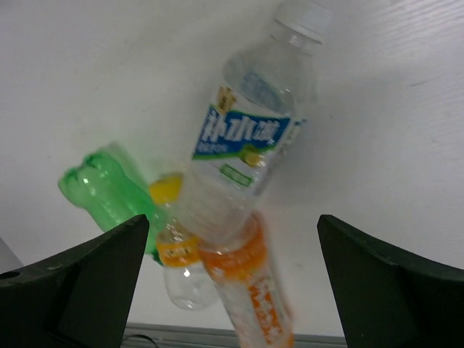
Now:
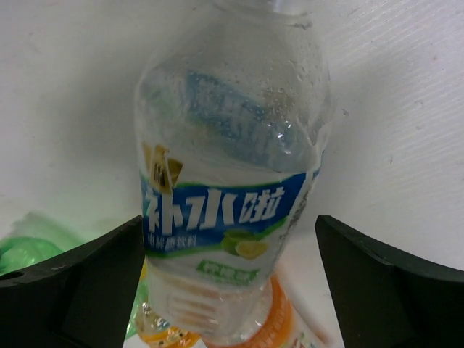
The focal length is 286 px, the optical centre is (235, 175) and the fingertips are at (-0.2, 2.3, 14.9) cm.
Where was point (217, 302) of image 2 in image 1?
[222, 203]
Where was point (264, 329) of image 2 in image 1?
[243, 250]
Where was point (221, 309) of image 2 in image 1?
[222, 212]
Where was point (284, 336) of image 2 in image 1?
[255, 263]
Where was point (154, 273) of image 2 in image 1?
[192, 172]
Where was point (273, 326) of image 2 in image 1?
[250, 252]
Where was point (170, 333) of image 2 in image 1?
[179, 247]
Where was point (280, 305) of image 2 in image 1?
[258, 242]
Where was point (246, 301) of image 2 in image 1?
[240, 208]
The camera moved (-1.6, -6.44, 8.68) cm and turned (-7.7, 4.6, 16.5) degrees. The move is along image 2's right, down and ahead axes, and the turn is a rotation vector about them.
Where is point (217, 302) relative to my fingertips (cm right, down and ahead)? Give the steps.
Same point in image 1: (222, 203)
Lens distortion: small
Corrected for the turn = (222, 203) rotated by (7.7, -4.6, -16.5) degrees = (202, 171)
Shift in y = 171 − 302 = -131 px
Pixels from centre = 171 − 175 = -4 px
Depth = (focal length × move down − pixels from centre × move ahead) ÷ shift = (286 × (-6.44) − (-4) × 8.68) ÷ (-131) = (-1841.84 − (-34.72)) ÷ (-131) = -1807.12 ÷ (-131) = 13.8 cm
Right of the camera = (x − centre x) × depth ÷ focal length = (217 − 235) × 13.8 ÷ 286 = -0.9 cm
Down from the camera = (y − centre y) × depth ÷ focal length = (302 − 175) × 13.8 ÷ 286 = 6.1 cm
Offset = (right, down, depth) − fingertips = (-0.9, 6.1, 13.8) − (-0.2, 2.3, 14.9) = (-0.7, 3.8, -1.1) cm
Would closing now pinch that exact spot? maybe
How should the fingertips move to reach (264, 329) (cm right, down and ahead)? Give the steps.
Same point in image 1: (243, 250)
Lens distortion: small
Corrected for the turn = (243, 250) rotated by (7.7, -4.6, -16.5) degrees = (235, 209)
Shift in y = 209 − 329 = -120 px
Pixels from centre = 209 − 175 = 34 px
Depth = (focal length × move down − pixels from centre × move ahead) ÷ shift = (286 × (-6.44) − 34 × 8.68) ÷ (-120) = (-1841.84 − 295.12) ÷ (-120) = -2136.96 ÷ (-120) = 17.8 cm
Right of the camera = (x − centre x) × depth ÷ focal length = (264 − 235) × 17.8 ÷ 286 = 1.8 cm
Down from the camera = (y − centre y) × depth ÷ focal length = (329 − 175) × 17.8 ÷ 286 = 9.6 cm
Offset = (right, down, depth) − fingertips = (1.8, 9.6, 17.8) − (-0.2, 2.3, 14.9) = (2.0, 7.3, 2.9) cm
Would closing now pinch that exact spot? no
